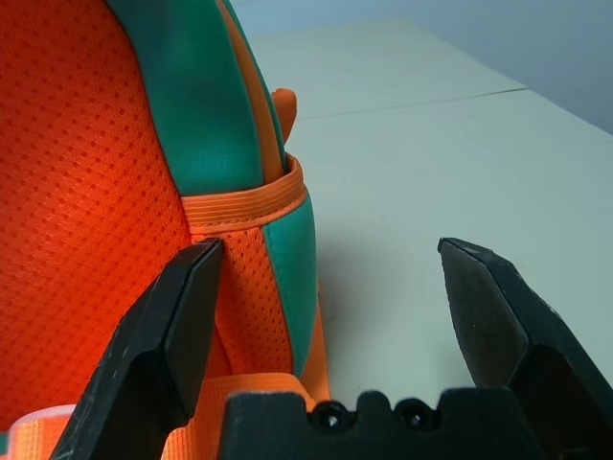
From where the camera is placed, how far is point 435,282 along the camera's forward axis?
0.752ft

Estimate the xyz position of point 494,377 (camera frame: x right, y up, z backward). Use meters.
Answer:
(0.045, -0.034, -0.086)

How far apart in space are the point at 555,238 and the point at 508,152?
0.13m

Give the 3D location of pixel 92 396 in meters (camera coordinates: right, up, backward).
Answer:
(-0.038, -0.030, -0.067)

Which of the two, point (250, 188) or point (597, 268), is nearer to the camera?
point (250, 188)

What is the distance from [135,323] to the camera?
0.08 metres

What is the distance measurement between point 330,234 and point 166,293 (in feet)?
0.66

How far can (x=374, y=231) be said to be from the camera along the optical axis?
0.911 feet

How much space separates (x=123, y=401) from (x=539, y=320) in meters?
0.08

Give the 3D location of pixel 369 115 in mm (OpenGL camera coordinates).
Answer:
(85, 143, -468)

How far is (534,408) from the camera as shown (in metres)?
0.08

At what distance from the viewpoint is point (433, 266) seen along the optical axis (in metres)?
0.24

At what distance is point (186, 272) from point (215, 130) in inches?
2.05

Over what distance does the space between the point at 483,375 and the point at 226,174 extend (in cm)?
9.6

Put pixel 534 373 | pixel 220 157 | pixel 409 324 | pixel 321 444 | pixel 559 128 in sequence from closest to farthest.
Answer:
1. pixel 321 444
2. pixel 534 373
3. pixel 220 157
4. pixel 409 324
5. pixel 559 128

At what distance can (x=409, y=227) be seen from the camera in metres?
0.28

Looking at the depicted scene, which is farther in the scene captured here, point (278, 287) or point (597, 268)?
point (597, 268)

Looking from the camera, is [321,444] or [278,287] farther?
[278,287]

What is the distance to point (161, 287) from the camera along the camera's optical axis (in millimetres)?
91

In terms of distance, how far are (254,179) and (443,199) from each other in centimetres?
21.5

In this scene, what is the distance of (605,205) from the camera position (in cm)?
27.2

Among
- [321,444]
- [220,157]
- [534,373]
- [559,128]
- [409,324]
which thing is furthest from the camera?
[559,128]

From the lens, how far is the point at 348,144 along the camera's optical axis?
0.41 meters
